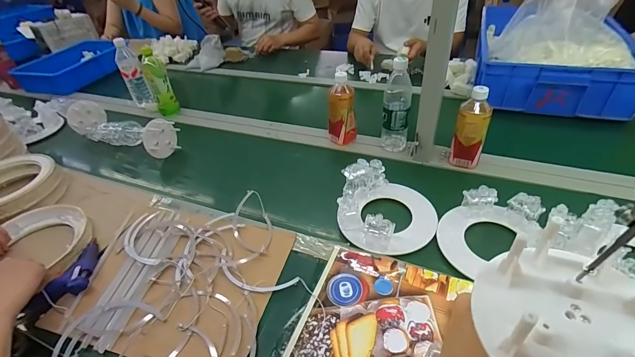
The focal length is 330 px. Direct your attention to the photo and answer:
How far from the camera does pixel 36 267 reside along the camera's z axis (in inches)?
20.03

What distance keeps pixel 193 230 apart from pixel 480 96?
0.644 metres

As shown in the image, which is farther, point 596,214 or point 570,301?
point 596,214

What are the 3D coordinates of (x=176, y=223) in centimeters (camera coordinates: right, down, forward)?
(-29.3, 9.4, 67.7)

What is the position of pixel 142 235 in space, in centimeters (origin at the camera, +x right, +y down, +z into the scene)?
(-35.0, 11.5, 65.3)

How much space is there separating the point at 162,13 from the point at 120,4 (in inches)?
11.12

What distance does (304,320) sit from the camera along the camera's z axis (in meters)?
0.504

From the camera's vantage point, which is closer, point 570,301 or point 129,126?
point 570,301

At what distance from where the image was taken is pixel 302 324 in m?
0.499

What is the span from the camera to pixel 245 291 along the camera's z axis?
544mm

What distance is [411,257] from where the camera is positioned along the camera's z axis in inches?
23.01

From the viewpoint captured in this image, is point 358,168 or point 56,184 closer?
point 358,168

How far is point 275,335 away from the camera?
1.604 feet

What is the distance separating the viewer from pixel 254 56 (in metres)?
1.482

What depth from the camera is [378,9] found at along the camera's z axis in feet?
4.560

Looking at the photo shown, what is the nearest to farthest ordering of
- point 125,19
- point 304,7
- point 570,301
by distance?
point 570,301
point 304,7
point 125,19

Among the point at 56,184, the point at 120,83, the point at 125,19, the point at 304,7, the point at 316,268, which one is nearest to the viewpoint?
the point at 316,268

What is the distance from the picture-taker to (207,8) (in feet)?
4.672

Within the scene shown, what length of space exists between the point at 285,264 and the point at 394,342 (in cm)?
22.0

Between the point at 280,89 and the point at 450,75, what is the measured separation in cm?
102.5

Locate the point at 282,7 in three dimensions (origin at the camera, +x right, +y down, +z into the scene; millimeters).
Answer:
(-168, -813, 1546)

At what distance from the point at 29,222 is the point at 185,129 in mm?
403

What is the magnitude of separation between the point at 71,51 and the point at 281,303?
160.9 centimetres
